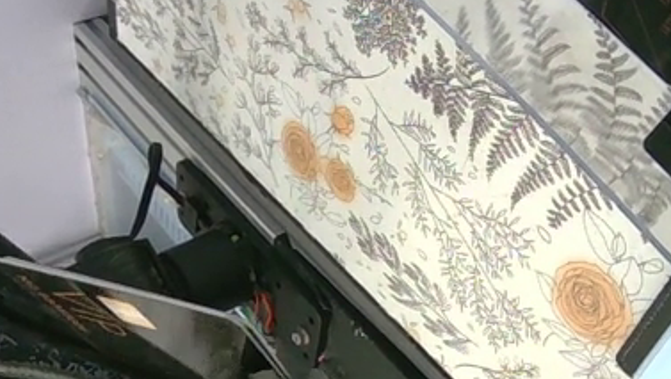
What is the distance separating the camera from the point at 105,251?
20.66 inches

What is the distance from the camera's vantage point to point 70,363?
16.6 cm

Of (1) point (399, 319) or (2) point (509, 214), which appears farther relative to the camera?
(1) point (399, 319)

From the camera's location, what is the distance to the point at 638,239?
0.315 metres

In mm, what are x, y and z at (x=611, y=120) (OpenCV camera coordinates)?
(105, -26, 309)

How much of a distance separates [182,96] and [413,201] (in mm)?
262

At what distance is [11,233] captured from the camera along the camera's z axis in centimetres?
83.9

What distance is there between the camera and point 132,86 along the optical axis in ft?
2.235

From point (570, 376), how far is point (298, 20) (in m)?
0.242

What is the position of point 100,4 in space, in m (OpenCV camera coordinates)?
(-0.230, -0.178, 0.759)

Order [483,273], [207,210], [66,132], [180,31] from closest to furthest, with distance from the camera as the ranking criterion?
[483,273] → [180,31] → [207,210] → [66,132]

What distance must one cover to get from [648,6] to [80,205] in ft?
2.437

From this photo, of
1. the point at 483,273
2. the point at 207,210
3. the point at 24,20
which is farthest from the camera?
the point at 24,20

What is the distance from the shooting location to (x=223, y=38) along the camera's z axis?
1.729 feet

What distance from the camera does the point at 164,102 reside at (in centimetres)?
65.6

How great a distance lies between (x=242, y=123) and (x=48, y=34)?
30.6 cm

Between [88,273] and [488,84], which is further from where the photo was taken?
[88,273]

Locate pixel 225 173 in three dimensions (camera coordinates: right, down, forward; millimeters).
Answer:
(-86, -11, 596)

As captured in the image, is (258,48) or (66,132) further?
(66,132)

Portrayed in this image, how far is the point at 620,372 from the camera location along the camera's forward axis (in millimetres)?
344

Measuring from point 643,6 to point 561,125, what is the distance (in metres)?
0.062

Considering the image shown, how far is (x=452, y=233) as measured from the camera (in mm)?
403

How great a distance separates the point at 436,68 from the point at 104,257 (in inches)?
10.80
